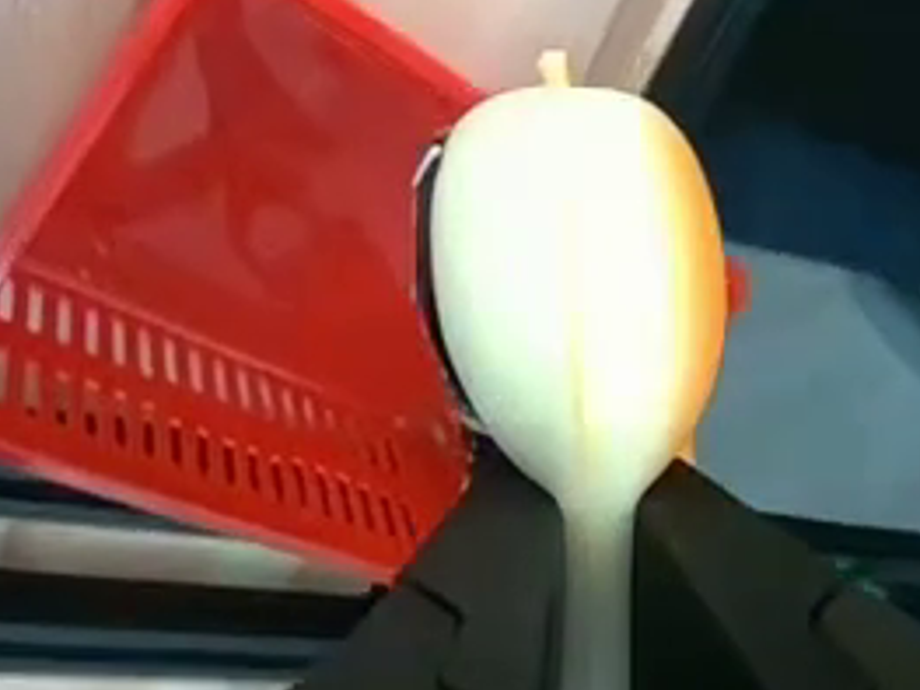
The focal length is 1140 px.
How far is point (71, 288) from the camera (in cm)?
25.6
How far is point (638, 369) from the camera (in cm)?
9.4
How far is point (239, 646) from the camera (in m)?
0.328
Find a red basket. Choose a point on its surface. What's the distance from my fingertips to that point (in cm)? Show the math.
Where the fingertips would meet: pixel (587, 479), depth ≈ 11.0 cm
Red basket: pixel (180, 359), depth ≈ 26.8 cm
Forward = object depth − fingertip depth = 26.8 − 11.0 = 15.8 cm
Right of the fingertips ≈ -8.2 cm
Down from the fingertips ≈ -0.1 cm
Straight-line distance = √(forward² + right² + down²) = √(15.8² + (-8.2)² + (-0.1)²) = 17.8 cm
